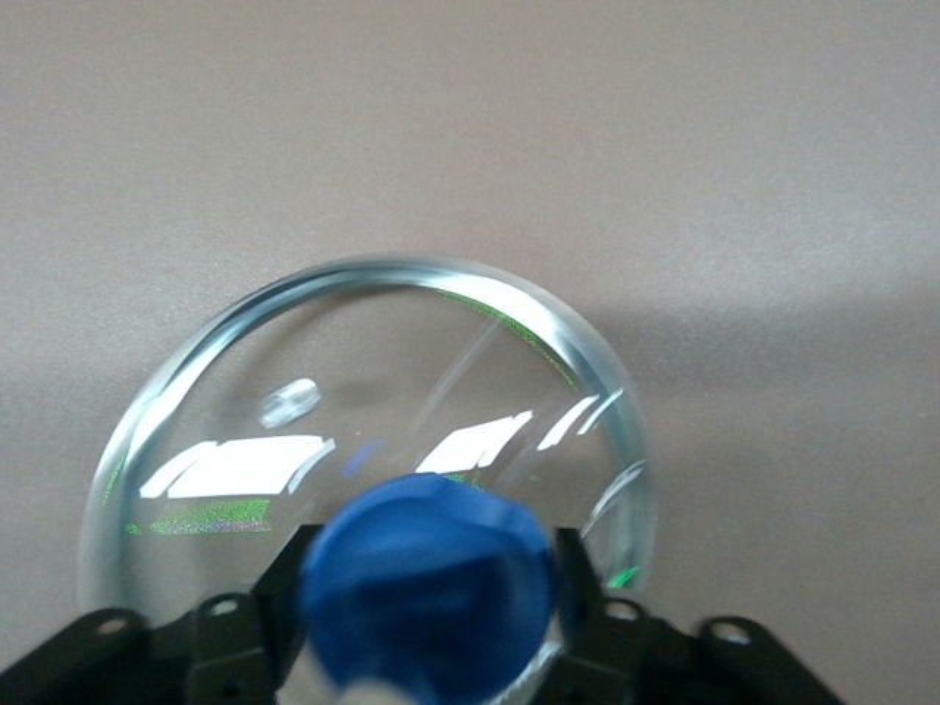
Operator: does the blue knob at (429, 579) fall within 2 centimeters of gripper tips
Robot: Nope.
